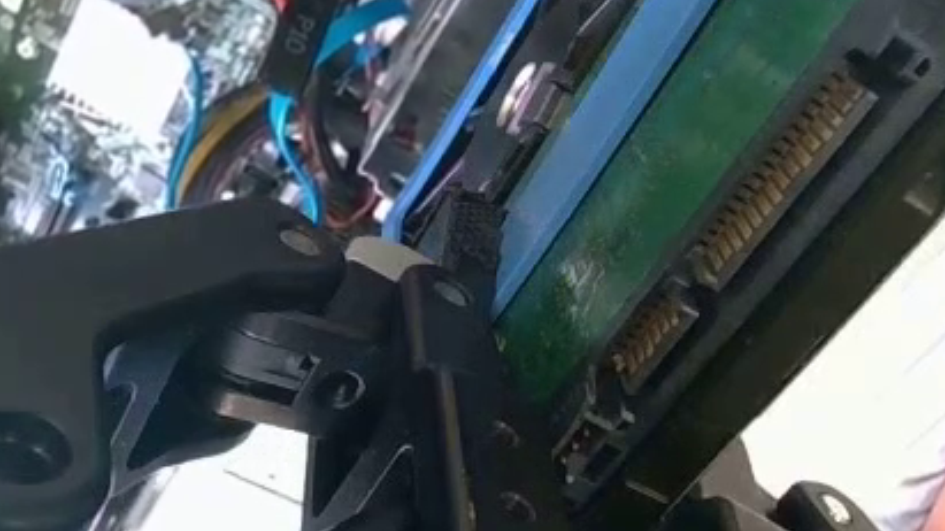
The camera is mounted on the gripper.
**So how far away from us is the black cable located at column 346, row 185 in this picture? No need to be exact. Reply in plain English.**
The camera is 30 centimeters from the black cable located at column 346, row 185.

